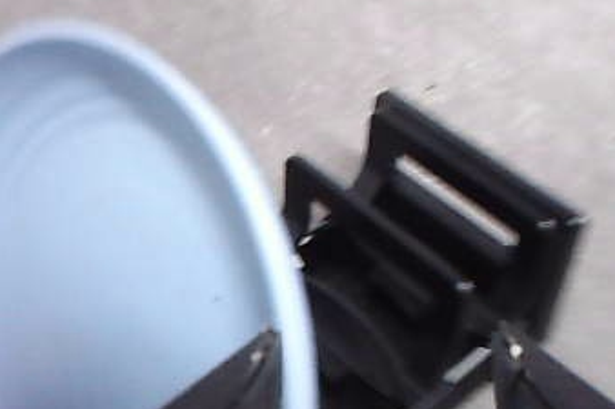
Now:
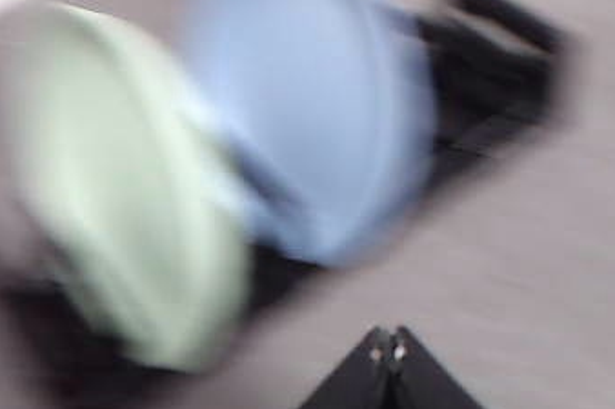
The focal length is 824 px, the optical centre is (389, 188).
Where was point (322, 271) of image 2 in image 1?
out of view
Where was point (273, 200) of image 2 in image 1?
out of view
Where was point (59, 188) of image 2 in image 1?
out of view
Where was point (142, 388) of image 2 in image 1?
out of view
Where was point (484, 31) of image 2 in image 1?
[432, 191]
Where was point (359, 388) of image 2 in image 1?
on the gripper
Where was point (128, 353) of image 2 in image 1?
out of view
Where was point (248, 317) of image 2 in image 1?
out of view
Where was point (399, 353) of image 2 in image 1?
on the gripper
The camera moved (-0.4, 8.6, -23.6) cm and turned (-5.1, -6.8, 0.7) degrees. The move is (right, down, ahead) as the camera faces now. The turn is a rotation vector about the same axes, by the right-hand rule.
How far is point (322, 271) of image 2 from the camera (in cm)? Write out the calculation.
In image 1: out of view, so can't triangulate
Depth by eye ~ 52.4 cm
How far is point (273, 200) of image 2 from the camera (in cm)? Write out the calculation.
In image 1: out of view, so can't triangulate
Depth by eye ~ 52.7 cm
